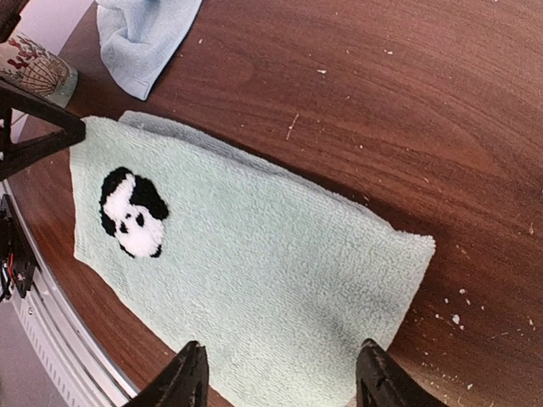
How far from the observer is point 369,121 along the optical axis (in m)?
0.16

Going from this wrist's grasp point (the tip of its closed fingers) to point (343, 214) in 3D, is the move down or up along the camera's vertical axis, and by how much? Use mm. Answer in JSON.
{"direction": "up", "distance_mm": 48}

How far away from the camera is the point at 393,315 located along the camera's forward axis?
126mm

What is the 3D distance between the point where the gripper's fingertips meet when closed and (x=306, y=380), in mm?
68

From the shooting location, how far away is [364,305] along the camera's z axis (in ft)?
0.44

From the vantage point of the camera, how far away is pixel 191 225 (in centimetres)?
17.7

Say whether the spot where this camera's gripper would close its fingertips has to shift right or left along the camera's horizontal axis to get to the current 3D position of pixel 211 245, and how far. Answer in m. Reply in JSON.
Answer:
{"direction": "left", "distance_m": 0.041}

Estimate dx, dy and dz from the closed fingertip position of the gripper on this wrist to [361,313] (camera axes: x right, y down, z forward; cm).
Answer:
(4.2, 0.2, 4.1)

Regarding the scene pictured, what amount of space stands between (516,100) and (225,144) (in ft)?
0.65

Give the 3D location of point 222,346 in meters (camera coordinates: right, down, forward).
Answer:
(-0.033, 0.090, 0.162)

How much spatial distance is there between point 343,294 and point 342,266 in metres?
0.01

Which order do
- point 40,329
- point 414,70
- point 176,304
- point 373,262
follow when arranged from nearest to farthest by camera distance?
point 373,262
point 414,70
point 176,304
point 40,329

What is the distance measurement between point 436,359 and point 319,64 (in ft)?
0.65

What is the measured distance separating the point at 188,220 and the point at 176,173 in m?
0.03

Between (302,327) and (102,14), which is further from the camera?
(102,14)

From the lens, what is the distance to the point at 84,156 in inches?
7.35

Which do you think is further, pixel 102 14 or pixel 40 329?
pixel 102 14

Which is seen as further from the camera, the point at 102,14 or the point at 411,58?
the point at 102,14

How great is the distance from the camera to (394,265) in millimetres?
128

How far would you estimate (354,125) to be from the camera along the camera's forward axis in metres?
0.16

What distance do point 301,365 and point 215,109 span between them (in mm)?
179

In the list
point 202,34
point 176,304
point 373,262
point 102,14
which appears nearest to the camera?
point 373,262

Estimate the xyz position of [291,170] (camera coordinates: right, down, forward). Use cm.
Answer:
(0.9, -1.9, 17.3)

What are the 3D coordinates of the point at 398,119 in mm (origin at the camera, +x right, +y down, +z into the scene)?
(72, -48, 155)

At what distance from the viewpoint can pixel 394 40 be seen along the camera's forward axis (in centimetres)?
16.2

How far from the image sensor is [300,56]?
18.5cm

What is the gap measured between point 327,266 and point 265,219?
42 millimetres
